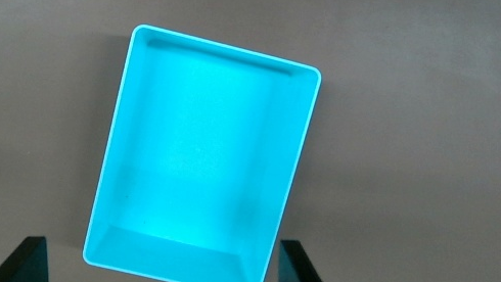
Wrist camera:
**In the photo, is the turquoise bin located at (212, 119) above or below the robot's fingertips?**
above

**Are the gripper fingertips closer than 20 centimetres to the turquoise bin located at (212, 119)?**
no

